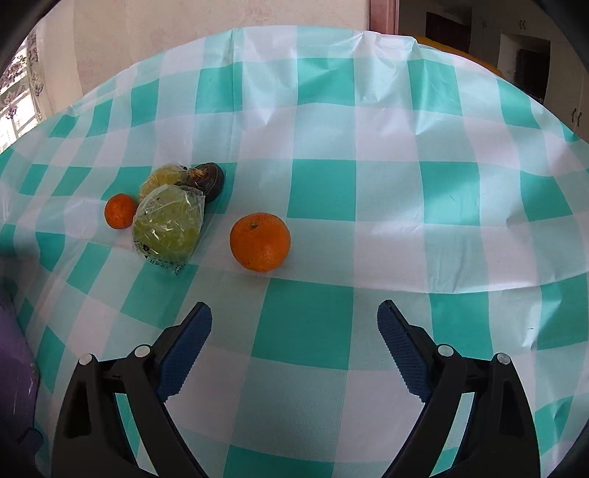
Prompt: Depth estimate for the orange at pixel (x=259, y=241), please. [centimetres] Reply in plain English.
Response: From the viewpoint of this photo, the orange at pixel (x=259, y=241) is 14.1 centimetres away.

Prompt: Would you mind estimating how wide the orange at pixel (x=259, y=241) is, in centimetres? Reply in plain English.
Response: To fit around the orange at pixel (x=259, y=241), the fingers should spread 4.1 centimetres.

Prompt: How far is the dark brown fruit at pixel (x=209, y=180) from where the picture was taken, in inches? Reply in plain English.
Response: The distance between the lens and the dark brown fruit at pixel (x=209, y=180) is 7.5 inches.

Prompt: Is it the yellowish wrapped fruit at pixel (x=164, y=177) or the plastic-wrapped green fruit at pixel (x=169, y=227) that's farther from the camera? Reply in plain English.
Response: Measured from the camera, the farther of the yellowish wrapped fruit at pixel (x=164, y=177) and the plastic-wrapped green fruit at pixel (x=169, y=227) is the yellowish wrapped fruit.

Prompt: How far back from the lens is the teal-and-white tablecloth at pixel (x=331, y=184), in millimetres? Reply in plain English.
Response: The camera is separated from the teal-and-white tablecloth at pixel (x=331, y=184) by 188 millimetres.

